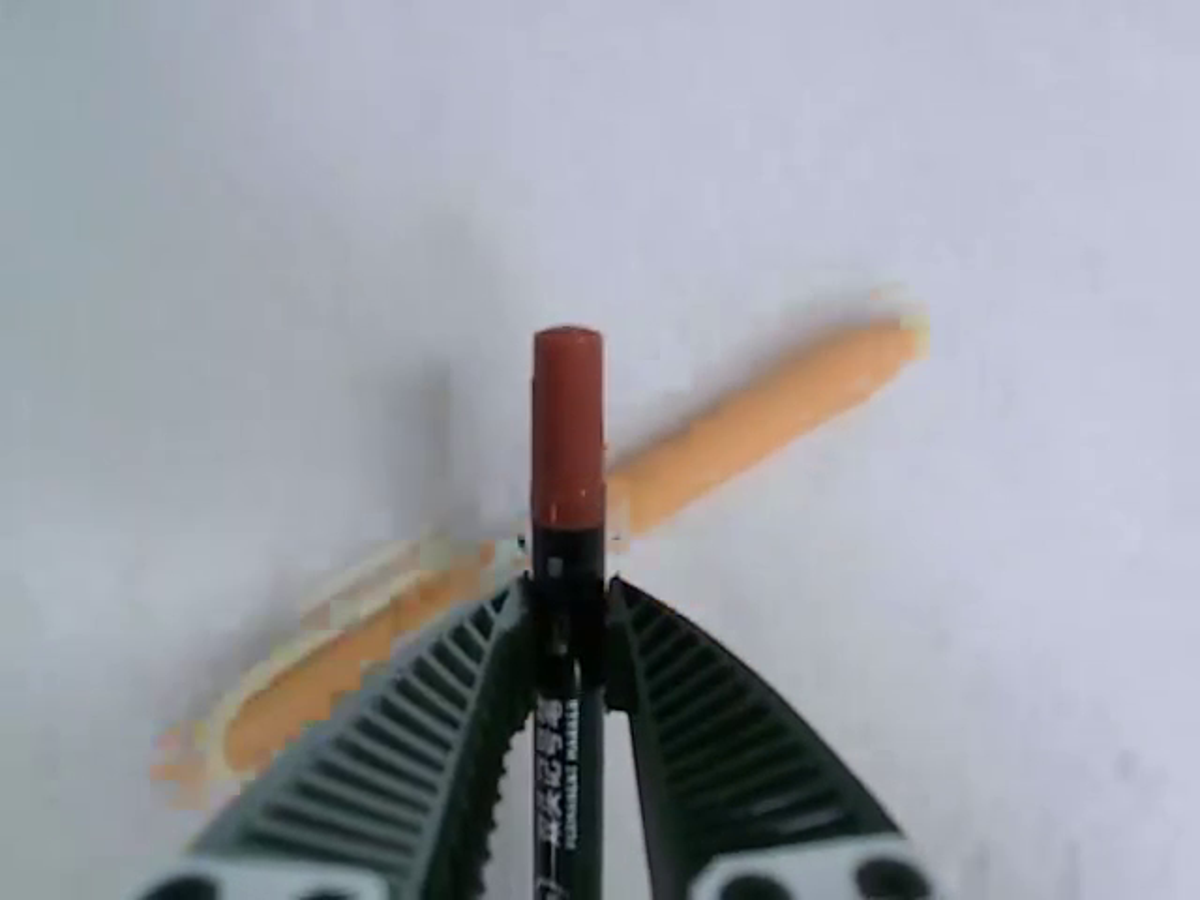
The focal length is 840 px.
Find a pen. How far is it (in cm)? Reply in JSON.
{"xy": [569, 420], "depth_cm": 11.5}
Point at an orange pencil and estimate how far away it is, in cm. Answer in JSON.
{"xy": [750, 428], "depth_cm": 15.1}
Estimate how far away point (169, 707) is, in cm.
15.1
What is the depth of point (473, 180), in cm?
14.0
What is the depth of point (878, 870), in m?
0.078
